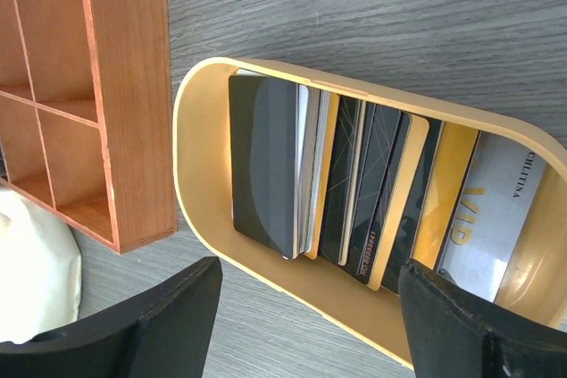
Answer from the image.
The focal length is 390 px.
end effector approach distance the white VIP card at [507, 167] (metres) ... 0.025
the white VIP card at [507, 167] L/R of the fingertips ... right
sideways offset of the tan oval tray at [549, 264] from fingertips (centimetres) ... right: 9.1
